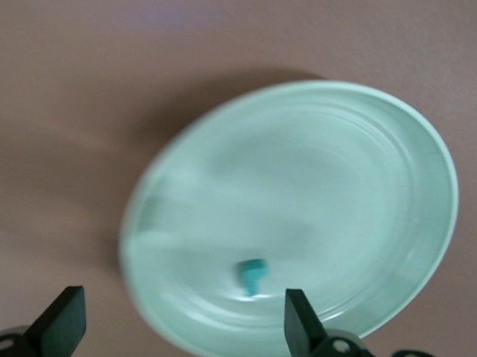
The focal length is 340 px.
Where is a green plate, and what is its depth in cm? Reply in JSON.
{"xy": [349, 172], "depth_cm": 20.3}
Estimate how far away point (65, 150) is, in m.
0.185
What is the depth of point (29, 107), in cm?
17.4
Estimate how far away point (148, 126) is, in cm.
18.4
